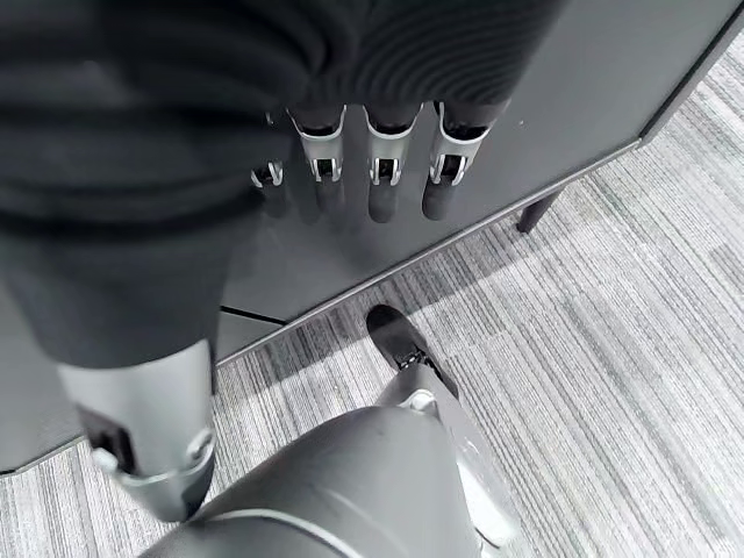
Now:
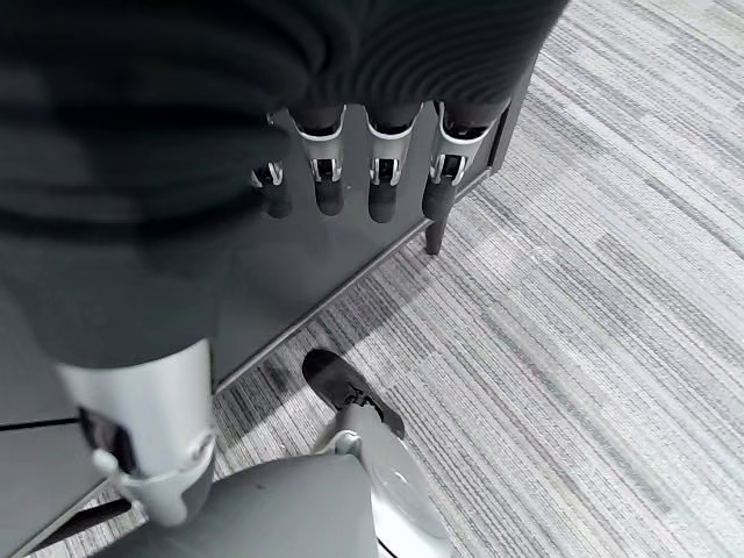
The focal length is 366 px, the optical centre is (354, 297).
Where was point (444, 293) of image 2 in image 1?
[527, 274]
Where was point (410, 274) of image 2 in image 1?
[495, 249]
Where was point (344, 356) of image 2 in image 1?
[409, 316]
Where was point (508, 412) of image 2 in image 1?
[572, 405]
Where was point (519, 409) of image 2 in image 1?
[584, 405]
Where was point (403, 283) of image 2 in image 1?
[485, 256]
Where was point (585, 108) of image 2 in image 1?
[728, 104]
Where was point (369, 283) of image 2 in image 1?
[449, 251]
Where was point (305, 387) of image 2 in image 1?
[365, 338]
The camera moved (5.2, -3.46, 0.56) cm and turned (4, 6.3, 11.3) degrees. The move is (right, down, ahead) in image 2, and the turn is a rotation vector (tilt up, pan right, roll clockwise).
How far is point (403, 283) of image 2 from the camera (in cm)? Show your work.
Match in image 1: (485, 256)
Lens distortion: small
Without the rotation = (485, 256) rotated by (-4, -6.3, -11.3) degrees = (433, 262)
Disparity in x = 433 - 403 = 30 px
Pixels from centre = 433 - 354 = 79 px
Depth = (focal length · move right - pixels from centre · move ahead) / disparity = (366 · 5.2 - 79 · 0.56) / 30 = (1903.2 - 44.24) / 30 = 1858.96 / 30 = 62.0 cm
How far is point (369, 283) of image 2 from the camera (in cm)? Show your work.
Match in image 1: (449, 251)
Lens distortion: small
Without the rotation = (449, 251) rotated by (-4, -6.3, -11.3) degrees = (399, 264)
Disparity in x = 399 - 369 = 30 px
Pixels from centre = 399 - 354 = 45 px
Depth = (focal length · move right - pixels from centre · move ahead) / disparity = (366 · 5.2 - 45 · 0.56) / 30 = (1903.2 - 25.2) / 30 = 1878 / 30 = 62.6 cm
